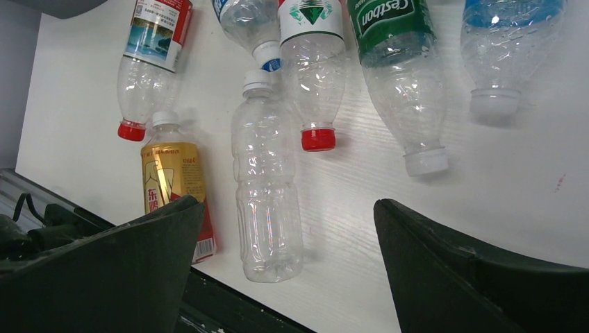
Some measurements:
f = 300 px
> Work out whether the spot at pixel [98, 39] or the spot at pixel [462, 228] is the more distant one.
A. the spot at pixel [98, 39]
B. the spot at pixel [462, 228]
A.
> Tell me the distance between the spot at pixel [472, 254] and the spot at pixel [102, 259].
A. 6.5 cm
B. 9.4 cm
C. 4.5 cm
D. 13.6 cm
B.
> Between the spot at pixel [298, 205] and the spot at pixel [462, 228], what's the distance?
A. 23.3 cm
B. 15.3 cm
B.
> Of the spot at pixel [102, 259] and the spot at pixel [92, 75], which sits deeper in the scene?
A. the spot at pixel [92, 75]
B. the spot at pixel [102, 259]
A.
